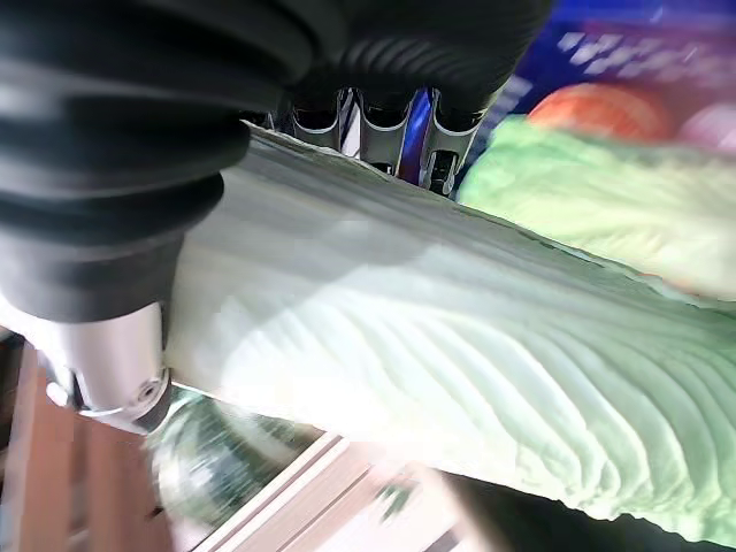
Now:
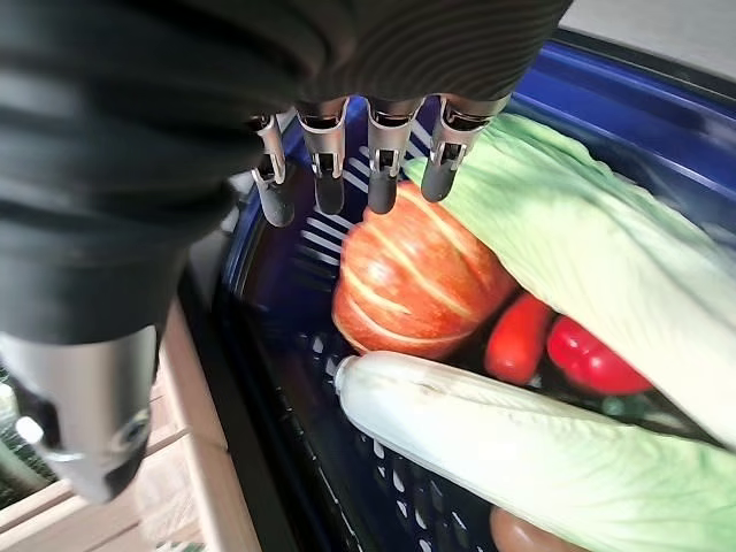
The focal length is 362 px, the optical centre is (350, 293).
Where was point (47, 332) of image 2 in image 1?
on the gripper
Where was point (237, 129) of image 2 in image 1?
on the gripper
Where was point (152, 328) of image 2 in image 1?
on the gripper
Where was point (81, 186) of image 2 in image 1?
on the gripper
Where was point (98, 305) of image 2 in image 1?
on the gripper
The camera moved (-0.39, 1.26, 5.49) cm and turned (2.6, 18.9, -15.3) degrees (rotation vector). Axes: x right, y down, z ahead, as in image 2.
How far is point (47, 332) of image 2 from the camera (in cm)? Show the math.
In image 1: it moves with the camera, so can't triangulate
Depth by eye ≈ 5.1 cm
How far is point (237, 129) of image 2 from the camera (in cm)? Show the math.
In image 1: it moves with the camera, so can't triangulate
Depth by eye ≈ 5.5 cm
